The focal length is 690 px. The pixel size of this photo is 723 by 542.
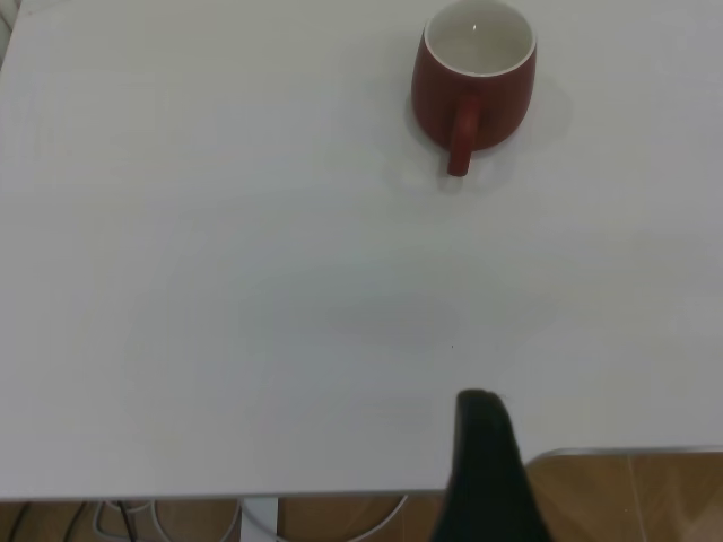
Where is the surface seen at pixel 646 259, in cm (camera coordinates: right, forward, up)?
(20.2, 50.7, 1.5)

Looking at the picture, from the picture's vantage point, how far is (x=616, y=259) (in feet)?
1.664

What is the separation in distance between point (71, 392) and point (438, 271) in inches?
10.44

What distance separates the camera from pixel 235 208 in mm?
530

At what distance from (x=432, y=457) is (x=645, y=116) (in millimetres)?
534

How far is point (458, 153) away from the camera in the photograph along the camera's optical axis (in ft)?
1.661

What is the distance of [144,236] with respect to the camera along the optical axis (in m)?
0.519

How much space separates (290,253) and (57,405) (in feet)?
0.615

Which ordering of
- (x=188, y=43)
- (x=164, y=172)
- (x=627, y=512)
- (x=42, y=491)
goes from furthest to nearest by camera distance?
1. (x=627, y=512)
2. (x=188, y=43)
3. (x=164, y=172)
4. (x=42, y=491)

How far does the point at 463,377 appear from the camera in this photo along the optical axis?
1.536 feet

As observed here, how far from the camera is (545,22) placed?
0.611m

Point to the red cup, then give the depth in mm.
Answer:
[475, 80], 480 mm

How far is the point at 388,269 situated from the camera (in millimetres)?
506

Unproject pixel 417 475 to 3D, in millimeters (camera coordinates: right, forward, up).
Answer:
(7, 97, -27)

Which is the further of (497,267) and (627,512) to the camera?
(627,512)

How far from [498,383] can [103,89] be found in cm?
40.0

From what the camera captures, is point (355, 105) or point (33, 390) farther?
point (355, 105)

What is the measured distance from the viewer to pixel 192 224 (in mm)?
524
